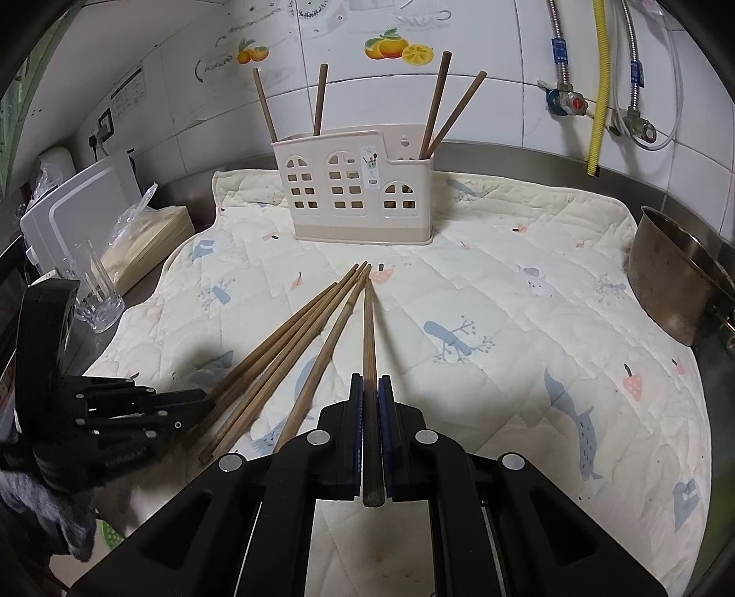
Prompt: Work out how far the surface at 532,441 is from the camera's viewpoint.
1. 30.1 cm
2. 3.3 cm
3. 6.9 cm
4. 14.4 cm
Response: 4. 14.4 cm

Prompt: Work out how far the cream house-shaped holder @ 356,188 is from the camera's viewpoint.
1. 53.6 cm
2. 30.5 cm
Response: 2. 30.5 cm

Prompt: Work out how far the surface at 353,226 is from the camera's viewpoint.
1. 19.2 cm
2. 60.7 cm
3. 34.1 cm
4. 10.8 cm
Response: 3. 34.1 cm

